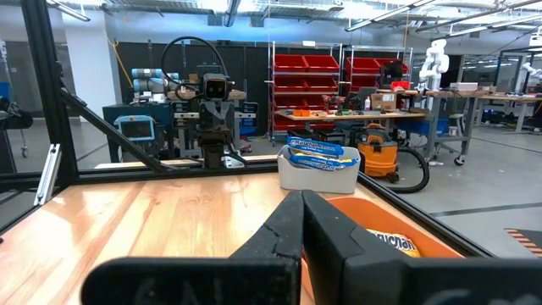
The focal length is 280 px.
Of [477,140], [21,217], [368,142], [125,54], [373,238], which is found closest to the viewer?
[373,238]

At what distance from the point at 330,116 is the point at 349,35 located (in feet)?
9.21

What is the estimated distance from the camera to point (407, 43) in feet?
17.17

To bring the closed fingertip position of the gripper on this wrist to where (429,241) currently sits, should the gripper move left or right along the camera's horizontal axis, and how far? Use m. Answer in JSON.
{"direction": "right", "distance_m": 0.170}

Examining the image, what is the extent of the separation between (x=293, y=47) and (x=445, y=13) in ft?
9.81

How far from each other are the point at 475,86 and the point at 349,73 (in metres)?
1.88

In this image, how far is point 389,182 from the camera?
2965mm

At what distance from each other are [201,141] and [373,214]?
48.4 cm

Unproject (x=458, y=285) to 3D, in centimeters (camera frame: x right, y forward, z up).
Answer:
(2.4, 3.5, -1.7)

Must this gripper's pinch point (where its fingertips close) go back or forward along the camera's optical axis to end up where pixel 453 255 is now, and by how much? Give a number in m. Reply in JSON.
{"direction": "forward", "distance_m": 0.175}

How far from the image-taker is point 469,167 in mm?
3518

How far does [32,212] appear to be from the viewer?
539 millimetres

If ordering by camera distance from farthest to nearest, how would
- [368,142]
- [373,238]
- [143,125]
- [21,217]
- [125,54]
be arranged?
[125,54] > [368,142] > [143,125] > [21,217] > [373,238]

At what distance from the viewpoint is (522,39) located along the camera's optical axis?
5.37m

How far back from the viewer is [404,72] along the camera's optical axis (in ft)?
15.10

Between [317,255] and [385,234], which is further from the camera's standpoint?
[385,234]

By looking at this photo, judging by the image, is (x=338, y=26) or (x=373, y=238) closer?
(x=373, y=238)

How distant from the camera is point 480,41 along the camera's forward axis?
17.536 ft

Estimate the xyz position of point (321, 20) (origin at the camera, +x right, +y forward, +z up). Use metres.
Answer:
(0.918, 5.057, 2.477)

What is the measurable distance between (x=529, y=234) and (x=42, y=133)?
6.16 meters

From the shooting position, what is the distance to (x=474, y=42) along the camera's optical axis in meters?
5.34

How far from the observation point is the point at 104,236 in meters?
0.45

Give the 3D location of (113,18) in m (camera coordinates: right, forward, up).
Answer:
(-2.749, 4.691, 2.355)

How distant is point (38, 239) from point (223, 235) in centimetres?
30.2

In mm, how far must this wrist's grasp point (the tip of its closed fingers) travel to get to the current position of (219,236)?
381

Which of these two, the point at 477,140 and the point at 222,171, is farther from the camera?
the point at 477,140

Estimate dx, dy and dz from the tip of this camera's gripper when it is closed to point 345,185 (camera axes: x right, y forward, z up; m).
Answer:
(0.155, 0.505, -0.050)
